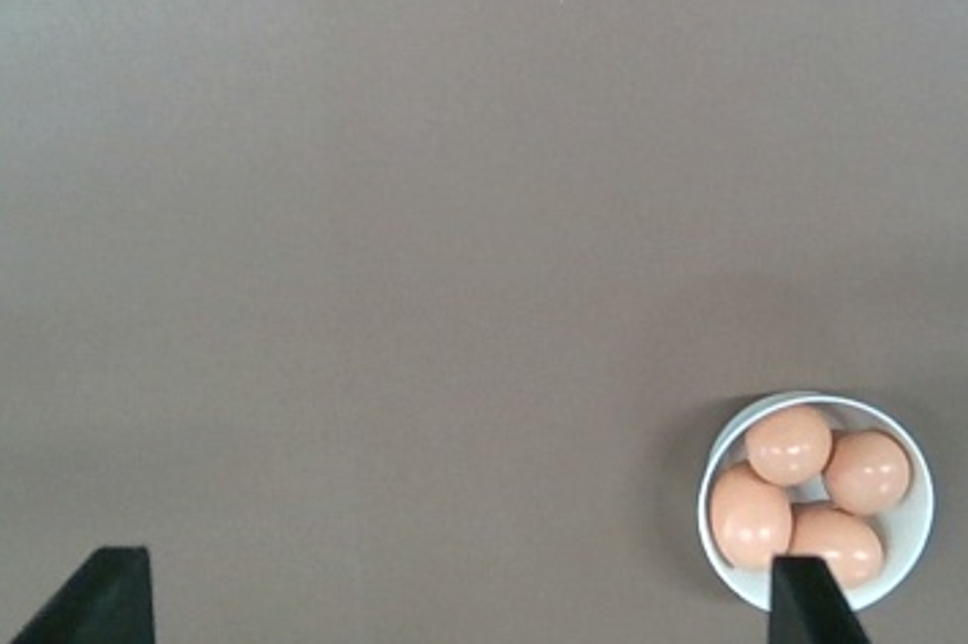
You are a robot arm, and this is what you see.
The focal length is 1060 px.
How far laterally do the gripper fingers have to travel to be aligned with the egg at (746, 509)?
4.6 in to the right
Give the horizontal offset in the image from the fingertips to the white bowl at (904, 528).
7.9 in to the right
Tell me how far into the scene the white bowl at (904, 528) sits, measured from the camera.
around 21.0 in
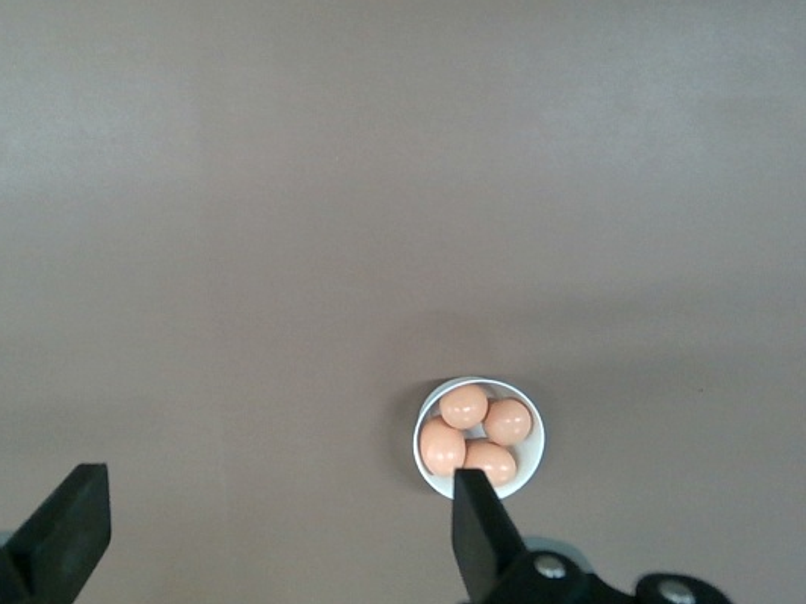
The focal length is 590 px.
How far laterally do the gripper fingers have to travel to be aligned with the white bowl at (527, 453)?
7.9 in to the right
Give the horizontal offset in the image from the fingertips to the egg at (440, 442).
4.6 in to the right
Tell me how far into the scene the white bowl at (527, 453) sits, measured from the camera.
around 21.0 in
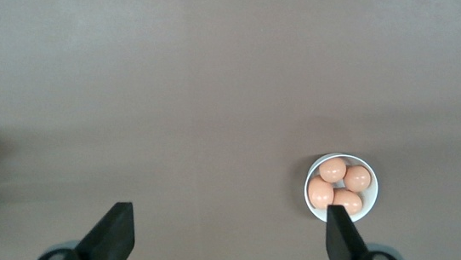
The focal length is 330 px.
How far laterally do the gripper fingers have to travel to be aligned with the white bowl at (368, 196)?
7.9 in to the right
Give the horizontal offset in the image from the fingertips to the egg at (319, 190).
4.6 in to the right
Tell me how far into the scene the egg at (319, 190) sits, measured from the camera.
around 20.6 in
